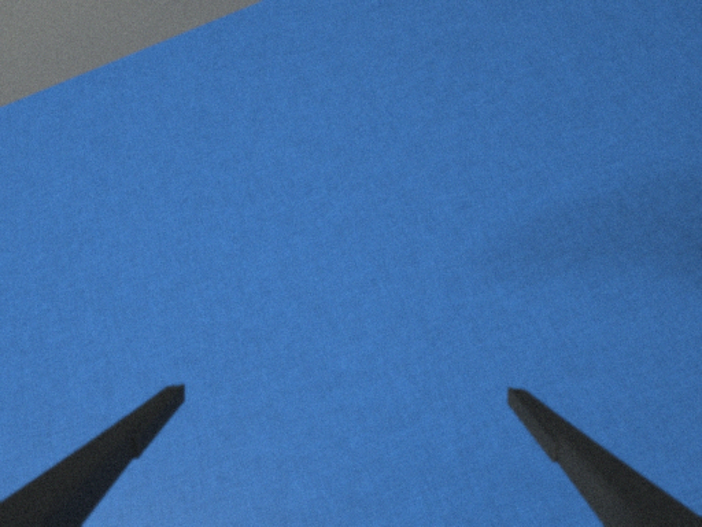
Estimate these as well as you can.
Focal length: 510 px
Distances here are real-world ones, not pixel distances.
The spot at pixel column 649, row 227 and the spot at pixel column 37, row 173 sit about 362mm from each other.
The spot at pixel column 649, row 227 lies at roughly 261mm from the camera.
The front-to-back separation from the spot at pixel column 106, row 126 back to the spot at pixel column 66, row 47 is 123mm.
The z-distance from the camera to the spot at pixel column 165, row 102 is 337mm.
